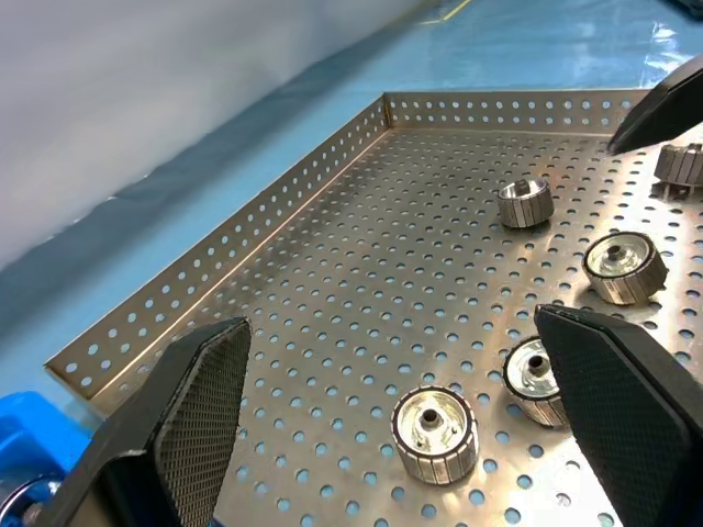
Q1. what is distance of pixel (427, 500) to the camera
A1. ~7.1 in

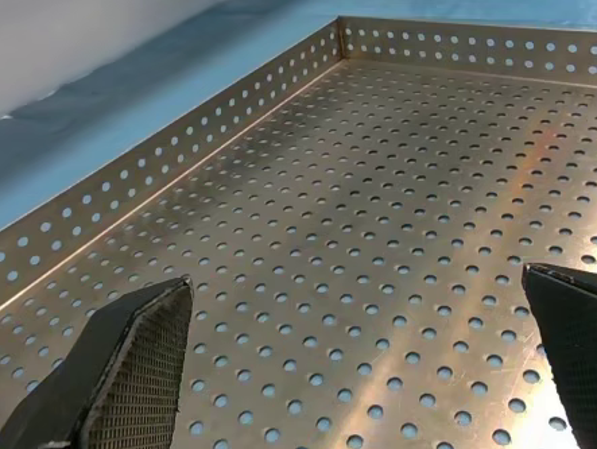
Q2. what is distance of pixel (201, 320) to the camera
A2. ~10.2 in

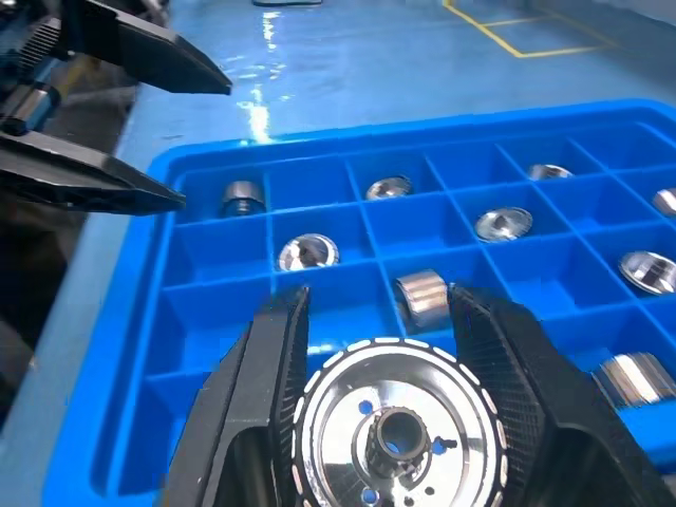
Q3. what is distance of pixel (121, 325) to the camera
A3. ~6.9 in

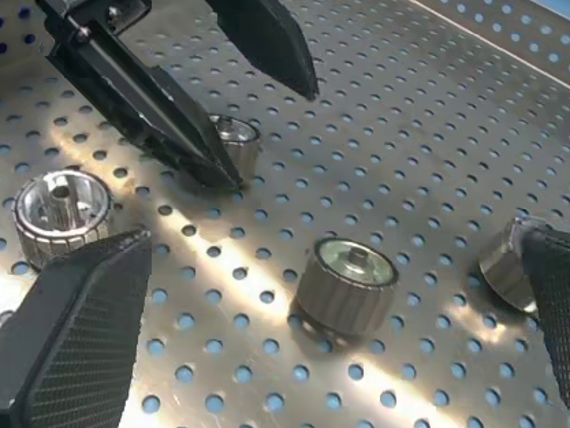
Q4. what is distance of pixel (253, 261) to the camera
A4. ~9.4 in

